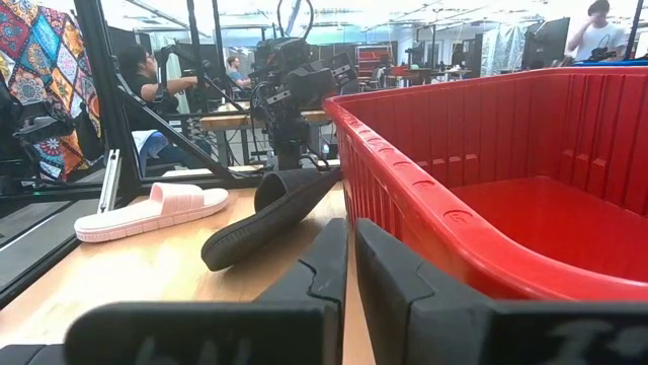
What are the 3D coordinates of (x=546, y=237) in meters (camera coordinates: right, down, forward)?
(0.312, 0.079, 0.459)

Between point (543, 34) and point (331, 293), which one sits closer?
point (331, 293)

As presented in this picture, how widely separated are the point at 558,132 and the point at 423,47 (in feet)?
17.105

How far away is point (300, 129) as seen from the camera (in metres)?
0.722

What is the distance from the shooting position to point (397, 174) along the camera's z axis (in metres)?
0.171

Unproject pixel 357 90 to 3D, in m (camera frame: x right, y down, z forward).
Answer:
(0.067, -0.175, 0.638)

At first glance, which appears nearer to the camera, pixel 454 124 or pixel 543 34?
pixel 454 124

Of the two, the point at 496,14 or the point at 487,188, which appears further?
the point at 496,14

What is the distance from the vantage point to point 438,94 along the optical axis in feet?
1.965

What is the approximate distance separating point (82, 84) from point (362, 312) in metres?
4.659

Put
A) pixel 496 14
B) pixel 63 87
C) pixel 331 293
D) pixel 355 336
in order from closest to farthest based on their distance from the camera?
pixel 331 293
pixel 355 336
pixel 63 87
pixel 496 14

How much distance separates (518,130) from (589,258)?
11.71 inches

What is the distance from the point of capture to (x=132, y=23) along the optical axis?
12.664 feet

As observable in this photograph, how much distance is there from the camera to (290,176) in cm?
50.3

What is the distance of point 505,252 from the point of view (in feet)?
0.318

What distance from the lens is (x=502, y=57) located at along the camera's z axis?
4.409 meters

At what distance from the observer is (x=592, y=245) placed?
1.412ft

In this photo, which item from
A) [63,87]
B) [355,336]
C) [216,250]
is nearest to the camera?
[355,336]

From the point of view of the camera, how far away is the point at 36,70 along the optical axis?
333.7cm

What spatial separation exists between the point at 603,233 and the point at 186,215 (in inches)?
25.86

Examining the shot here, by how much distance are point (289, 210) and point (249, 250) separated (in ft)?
0.252

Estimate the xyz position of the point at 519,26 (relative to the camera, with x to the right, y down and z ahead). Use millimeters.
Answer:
(2497, -1959, 4159)

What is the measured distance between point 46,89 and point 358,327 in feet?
14.459
